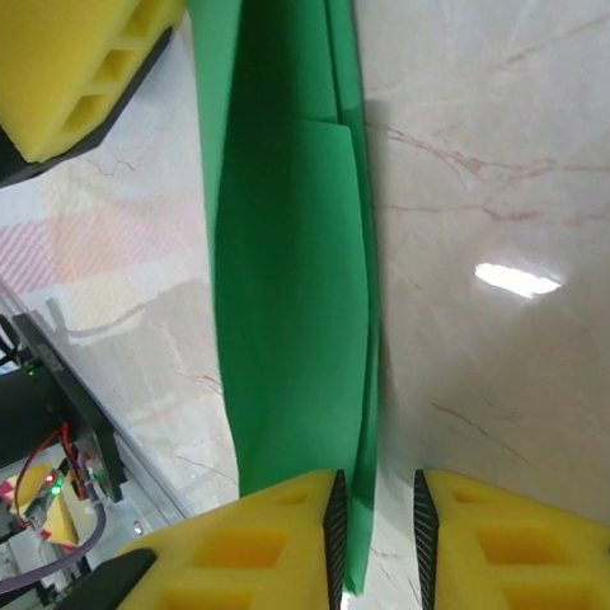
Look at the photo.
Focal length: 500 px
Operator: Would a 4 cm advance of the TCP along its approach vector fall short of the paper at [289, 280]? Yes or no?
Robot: no
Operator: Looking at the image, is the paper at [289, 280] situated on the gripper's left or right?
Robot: left
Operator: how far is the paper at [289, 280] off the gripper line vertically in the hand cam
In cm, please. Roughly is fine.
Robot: up 3 cm
